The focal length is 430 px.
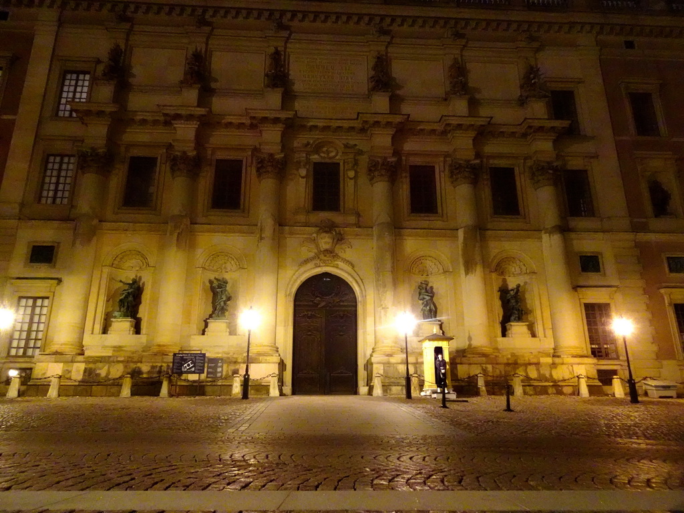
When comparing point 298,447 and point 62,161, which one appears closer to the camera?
point 298,447

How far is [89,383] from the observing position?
18594mm

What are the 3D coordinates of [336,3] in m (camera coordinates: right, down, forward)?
(-0.30, -15.00, 25.52)

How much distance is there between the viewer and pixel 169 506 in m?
3.89

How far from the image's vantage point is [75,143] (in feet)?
75.2

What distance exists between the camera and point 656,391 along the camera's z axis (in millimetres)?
19500

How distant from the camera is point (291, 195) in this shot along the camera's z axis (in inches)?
902

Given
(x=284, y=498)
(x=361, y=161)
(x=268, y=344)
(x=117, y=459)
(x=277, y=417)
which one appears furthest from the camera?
(x=361, y=161)

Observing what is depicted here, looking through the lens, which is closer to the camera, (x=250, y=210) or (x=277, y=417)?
(x=277, y=417)

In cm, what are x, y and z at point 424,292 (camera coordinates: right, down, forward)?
(415, 183, 2161)

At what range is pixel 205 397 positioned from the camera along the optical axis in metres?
17.8

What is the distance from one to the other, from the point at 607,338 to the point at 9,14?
37.3 metres

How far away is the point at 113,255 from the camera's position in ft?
70.4

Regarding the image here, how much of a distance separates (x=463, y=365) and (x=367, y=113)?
1357 centimetres

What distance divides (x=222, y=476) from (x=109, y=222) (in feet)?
65.7

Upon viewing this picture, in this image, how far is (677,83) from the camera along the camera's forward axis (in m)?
26.5

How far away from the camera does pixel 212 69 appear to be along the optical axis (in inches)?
970

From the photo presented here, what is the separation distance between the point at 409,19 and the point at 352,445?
25505mm

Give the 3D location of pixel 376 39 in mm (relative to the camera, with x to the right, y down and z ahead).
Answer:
(2019, -12758, 25234)

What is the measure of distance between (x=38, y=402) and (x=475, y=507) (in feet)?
55.3

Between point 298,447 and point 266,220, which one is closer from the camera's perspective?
point 298,447

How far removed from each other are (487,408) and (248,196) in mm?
15476

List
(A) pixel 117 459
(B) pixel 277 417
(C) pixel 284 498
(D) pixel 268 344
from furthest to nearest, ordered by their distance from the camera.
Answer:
(D) pixel 268 344 > (B) pixel 277 417 > (A) pixel 117 459 > (C) pixel 284 498
